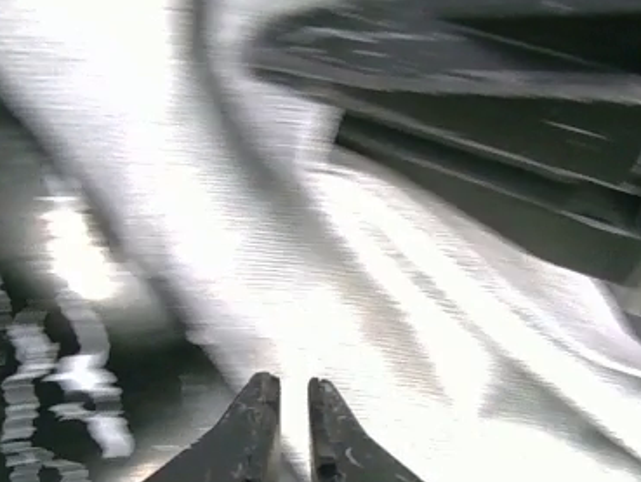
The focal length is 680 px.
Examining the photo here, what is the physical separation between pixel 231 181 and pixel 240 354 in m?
0.043

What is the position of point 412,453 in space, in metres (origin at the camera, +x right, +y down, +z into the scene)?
(0.025, 0.059, 0.184)

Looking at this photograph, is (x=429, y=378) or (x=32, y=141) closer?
(x=32, y=141)

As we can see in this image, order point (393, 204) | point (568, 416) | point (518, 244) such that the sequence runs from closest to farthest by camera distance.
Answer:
1. point (518, 244)
2. point (393, 204)
3. point (568, 416)

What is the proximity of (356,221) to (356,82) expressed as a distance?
0.042 m

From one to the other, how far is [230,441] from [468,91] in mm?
70

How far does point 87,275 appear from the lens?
0.152m

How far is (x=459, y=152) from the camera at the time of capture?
5.20 inches

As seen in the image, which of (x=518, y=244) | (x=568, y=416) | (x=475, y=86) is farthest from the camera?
(x=568, y=416)

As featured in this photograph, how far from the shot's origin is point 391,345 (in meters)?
0.177

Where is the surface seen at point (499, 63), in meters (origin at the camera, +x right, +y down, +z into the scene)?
(0.032, -0.032, 0.126)

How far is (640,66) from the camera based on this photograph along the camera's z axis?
0.393 ft

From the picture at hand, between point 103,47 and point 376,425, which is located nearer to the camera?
point 103,47

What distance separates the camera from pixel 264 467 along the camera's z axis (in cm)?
9.7

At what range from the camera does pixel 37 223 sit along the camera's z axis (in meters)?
0.146

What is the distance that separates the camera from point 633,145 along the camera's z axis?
4.31 inches

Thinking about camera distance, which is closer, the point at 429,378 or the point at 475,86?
the point at 475,86

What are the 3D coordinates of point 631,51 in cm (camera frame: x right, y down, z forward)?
(5.3, -3.2, 12.0)

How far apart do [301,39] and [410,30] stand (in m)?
0.022

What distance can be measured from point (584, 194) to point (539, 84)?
0.025 meters

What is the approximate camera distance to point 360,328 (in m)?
0.176

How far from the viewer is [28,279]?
14.5cm
